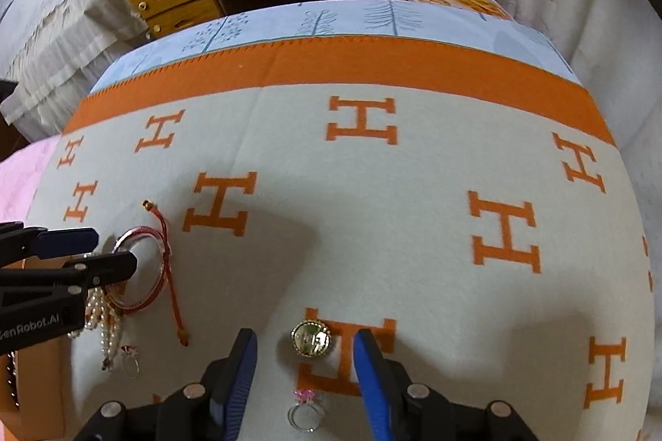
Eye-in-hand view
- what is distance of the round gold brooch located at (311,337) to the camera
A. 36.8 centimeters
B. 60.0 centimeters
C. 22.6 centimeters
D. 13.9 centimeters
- D
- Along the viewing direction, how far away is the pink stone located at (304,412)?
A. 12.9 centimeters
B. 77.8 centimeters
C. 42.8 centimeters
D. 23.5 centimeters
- A
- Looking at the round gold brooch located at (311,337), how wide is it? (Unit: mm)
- 21 millimeters
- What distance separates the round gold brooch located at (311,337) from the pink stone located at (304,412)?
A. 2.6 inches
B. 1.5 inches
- B
